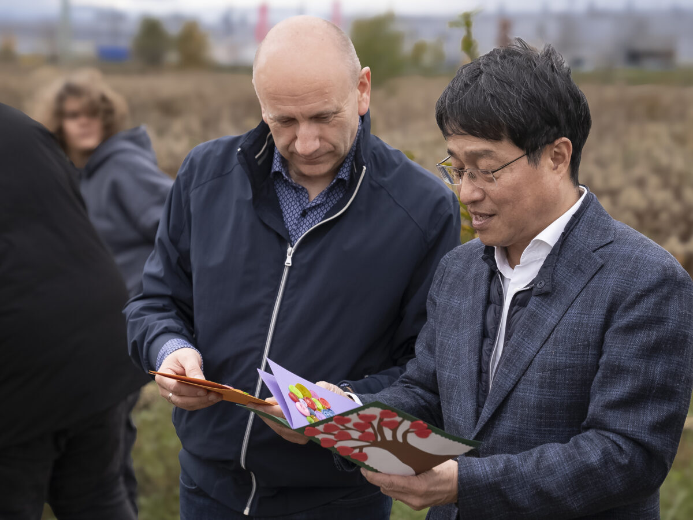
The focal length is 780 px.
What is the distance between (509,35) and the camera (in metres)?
1.96

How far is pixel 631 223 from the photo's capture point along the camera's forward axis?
6387mm

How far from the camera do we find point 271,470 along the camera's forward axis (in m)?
1.96

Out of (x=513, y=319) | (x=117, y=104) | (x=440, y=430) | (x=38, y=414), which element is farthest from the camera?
(x=117, y=104)

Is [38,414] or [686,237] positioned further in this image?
[686,237]

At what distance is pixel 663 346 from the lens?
4.46 ft

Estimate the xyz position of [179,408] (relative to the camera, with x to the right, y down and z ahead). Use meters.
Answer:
(-0.45, 0.40, 2.08)

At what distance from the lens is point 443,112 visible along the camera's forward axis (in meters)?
1.59

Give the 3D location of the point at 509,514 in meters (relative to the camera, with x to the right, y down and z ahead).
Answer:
(0.30, 0.47, 1.44)

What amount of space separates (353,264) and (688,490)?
236 centimetres

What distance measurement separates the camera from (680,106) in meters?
7.99

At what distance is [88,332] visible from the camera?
2570mm

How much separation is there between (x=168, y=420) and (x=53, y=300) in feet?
6.76

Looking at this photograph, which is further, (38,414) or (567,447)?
(38,414)

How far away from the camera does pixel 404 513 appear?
2.88 metres

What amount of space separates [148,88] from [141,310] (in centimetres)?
719

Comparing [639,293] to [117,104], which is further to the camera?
[117,104]

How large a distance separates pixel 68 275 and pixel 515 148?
5.32 feet

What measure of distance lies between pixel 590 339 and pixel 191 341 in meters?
1.09

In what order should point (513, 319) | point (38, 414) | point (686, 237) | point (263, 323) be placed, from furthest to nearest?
point (686, 237), point (38, 414), point (263, 323), point (513, 319)

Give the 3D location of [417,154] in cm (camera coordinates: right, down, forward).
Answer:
(54, -80, 594)

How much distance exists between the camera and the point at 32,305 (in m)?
2.43

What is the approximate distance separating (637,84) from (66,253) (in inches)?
257
